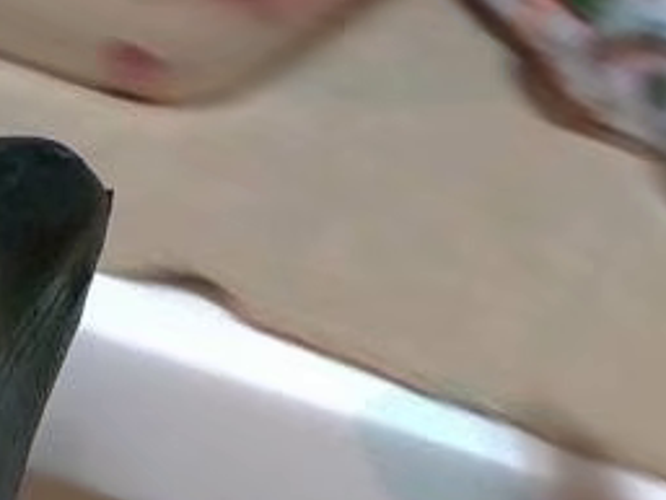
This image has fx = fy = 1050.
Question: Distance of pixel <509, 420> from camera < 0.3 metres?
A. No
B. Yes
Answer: B. Yes

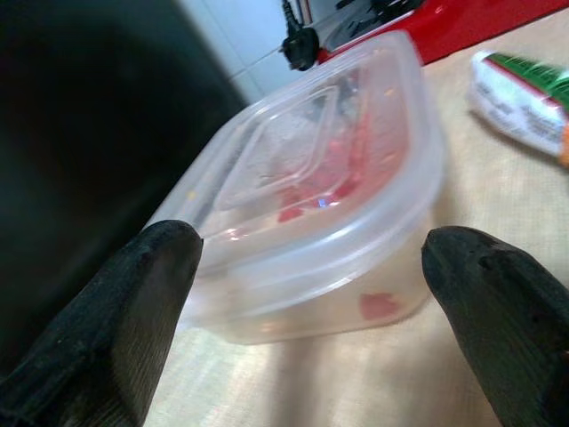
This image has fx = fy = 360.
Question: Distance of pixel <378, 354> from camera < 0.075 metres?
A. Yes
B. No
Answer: B. No

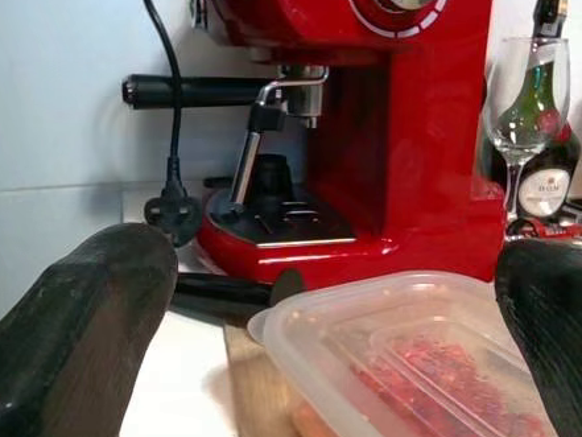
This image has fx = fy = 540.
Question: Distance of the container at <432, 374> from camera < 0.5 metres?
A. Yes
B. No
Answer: A. Yes

